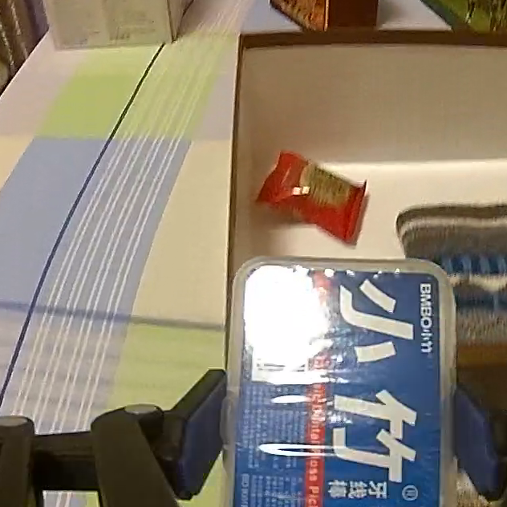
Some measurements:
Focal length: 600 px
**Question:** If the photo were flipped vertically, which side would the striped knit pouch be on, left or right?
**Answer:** Right

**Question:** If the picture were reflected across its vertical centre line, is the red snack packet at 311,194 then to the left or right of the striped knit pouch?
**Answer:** Right

